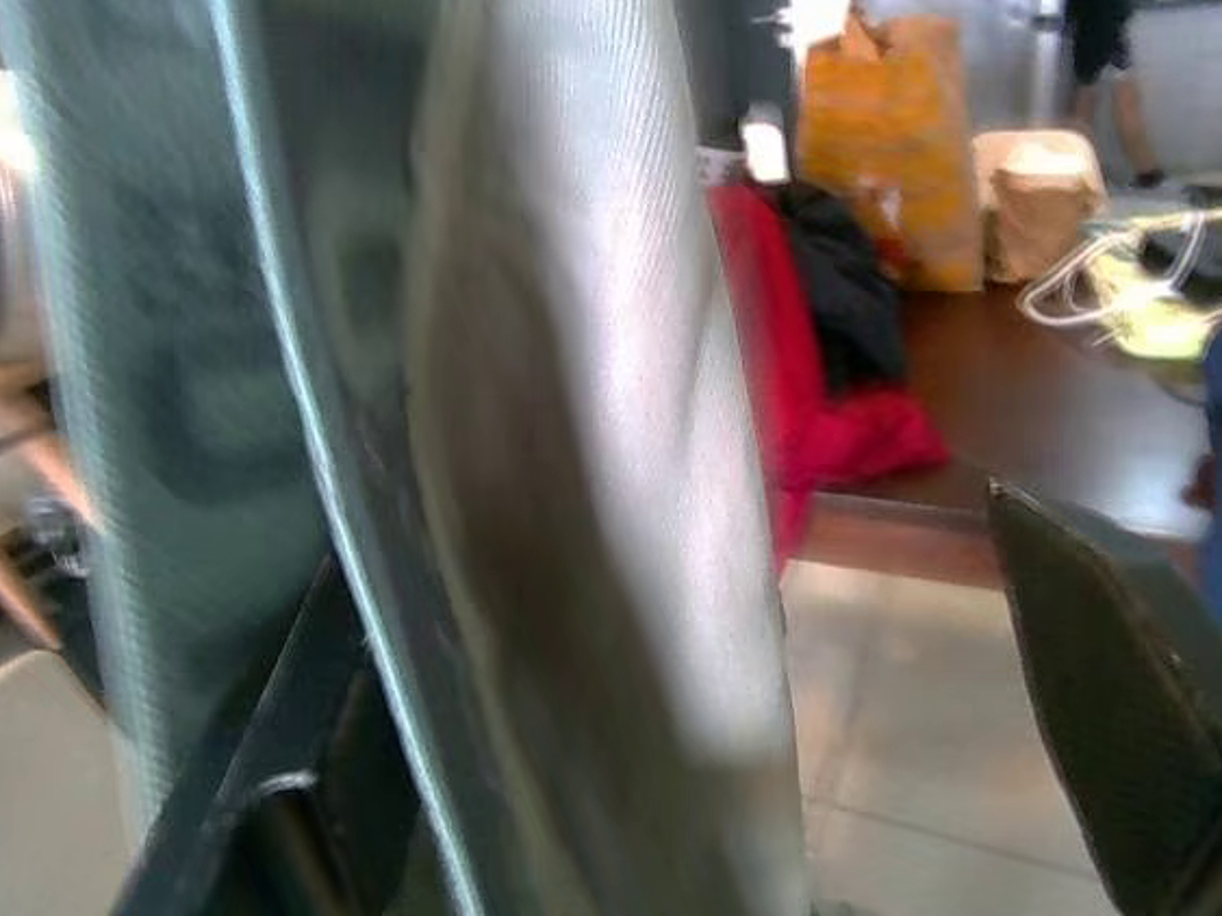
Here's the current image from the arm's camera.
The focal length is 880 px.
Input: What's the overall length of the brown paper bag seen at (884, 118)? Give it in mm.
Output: 246
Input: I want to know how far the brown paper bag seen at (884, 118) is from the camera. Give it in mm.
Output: 830
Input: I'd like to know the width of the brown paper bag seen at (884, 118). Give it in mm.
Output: 162
